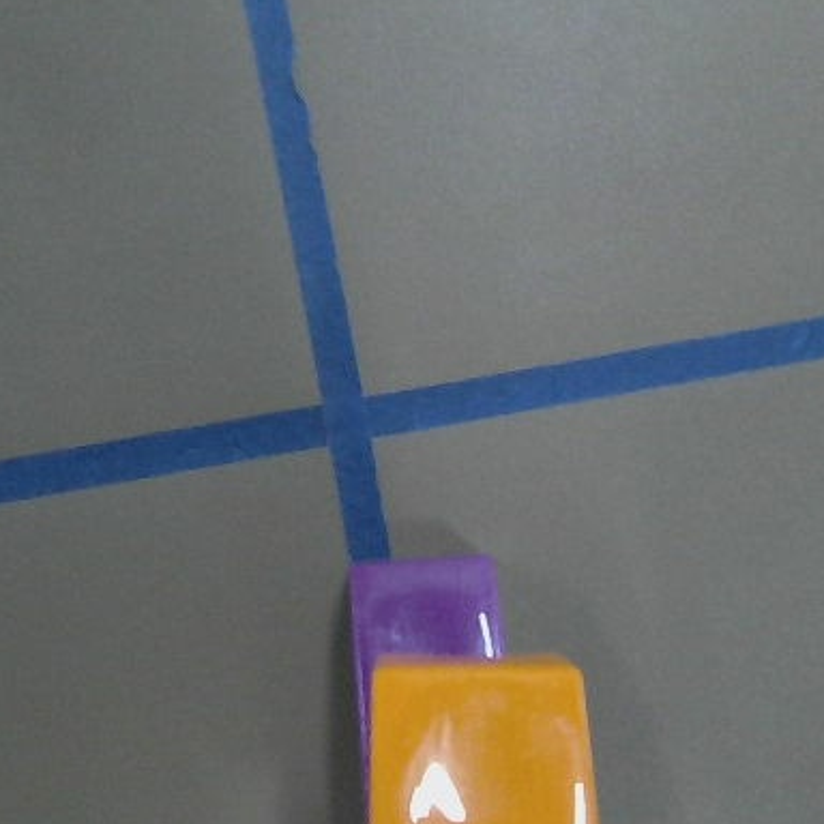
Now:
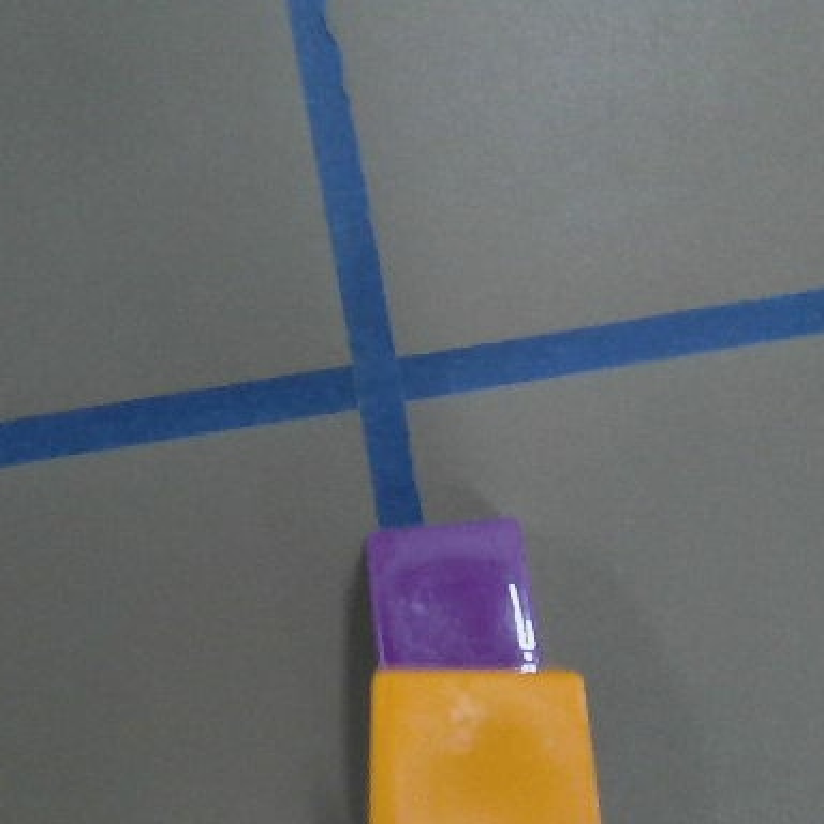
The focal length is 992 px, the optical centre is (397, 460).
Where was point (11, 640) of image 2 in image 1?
[1, 670]
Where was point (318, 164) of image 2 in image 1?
[288, 215]
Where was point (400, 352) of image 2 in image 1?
[367, 392]
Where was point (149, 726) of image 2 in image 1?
[133, 750]
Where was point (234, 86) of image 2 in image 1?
[208, 143]
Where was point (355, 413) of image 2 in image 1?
[325, 450]
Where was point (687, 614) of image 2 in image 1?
[641, 636]
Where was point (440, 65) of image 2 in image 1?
[402, 121]
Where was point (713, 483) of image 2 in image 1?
[663, 512]
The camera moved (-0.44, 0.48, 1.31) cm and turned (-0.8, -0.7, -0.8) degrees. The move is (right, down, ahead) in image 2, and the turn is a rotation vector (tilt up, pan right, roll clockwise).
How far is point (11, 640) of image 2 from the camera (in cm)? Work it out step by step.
In image 1: (1, 670)
Lens distortion: small
Corrected for the turn = (1, 670) rotated by (0.8, 0.7, 0.8) degrees = (13, 649)
Disparity in y = 649 − 640 = 9 px, too small to triangulate
Depth by eye ≈ 21.7 cm
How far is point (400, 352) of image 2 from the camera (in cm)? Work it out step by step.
In image 1: (367, 392)
Lens distortion: small
Corrected for the turn = (367, 392) rotated by (0.8, 0.7, 0.8) degrees = (380, 378)
Disparity in y = 378 − 352 = 26 px
Pixels from centre = 378 − 460 = -82 px
Depth = (focal length × move down − pixels from centre × move ahead) / disparity = (992 × 0.48 − (-82) × 1.31) / 26 = (476.16 − (-107.42)) / 26 = 583.58 / 26 = 22.4 cm
